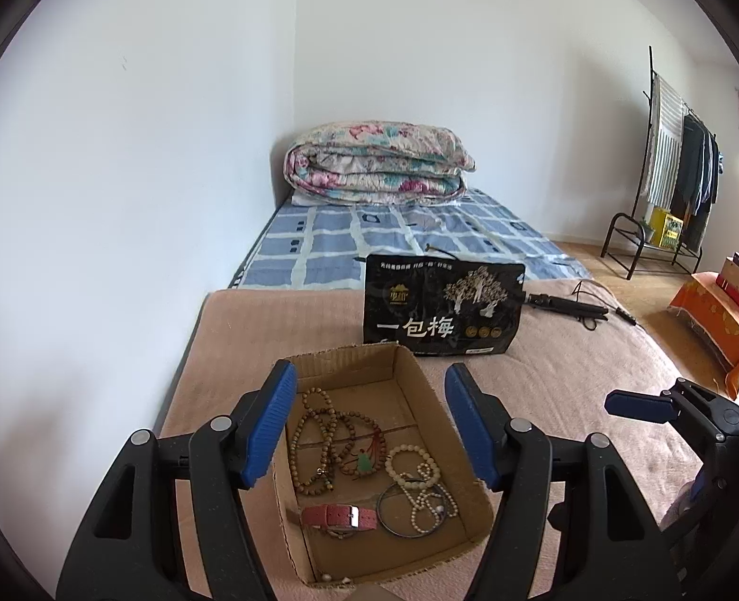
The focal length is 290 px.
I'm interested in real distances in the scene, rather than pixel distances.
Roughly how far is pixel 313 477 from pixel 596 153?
2357mm

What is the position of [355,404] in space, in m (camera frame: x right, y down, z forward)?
(-0.018, 0.131, 0.354)

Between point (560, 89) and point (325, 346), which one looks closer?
point (325, 346)

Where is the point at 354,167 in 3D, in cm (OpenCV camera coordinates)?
(-5.5, -49.0, 100.0)

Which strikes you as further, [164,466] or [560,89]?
[560,89]

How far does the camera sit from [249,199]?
2.417 feet

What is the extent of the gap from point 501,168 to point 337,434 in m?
1.715

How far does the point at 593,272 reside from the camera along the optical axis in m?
1.425

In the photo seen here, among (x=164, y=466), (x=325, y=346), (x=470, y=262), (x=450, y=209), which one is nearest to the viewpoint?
(x=164, y=466)

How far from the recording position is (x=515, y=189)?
1570 mm

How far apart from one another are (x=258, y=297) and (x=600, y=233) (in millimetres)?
2486

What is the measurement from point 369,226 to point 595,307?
67.9 cm

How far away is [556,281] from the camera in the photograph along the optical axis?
631 mm

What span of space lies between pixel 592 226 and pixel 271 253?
7.492ft

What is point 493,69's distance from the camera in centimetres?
113.7

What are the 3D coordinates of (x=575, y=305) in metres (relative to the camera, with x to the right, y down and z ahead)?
(0.442, 0.014, 0.516)

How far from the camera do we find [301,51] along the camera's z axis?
1032 millimetres

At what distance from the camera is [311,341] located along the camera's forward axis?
451 mm

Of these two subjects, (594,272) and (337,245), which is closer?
(337,245)

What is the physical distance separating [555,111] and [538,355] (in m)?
1.747

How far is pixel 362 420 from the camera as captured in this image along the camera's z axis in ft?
1.087

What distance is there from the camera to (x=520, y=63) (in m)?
1.099

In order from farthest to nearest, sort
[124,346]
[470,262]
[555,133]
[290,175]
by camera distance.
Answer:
[555,133] → [290,175] → [470,262] → [124,346]
